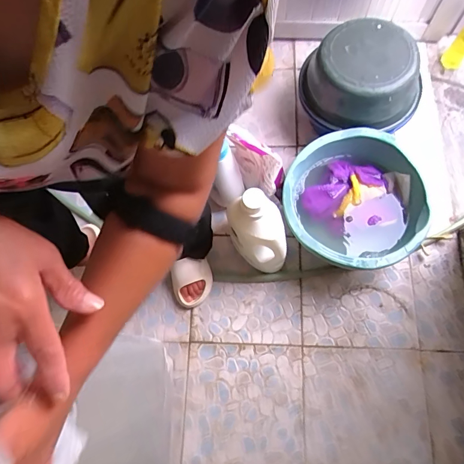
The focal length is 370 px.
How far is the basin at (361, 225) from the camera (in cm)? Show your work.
Endpoints: (282, 198), (428, 198)
True size ≈ 38.0 cm
Apparent size = 428 − 282 = 146 px
Depth = focal length × true size ÷ apparent size = 370 × 38.0 ÷ 146 = 96.3 cm
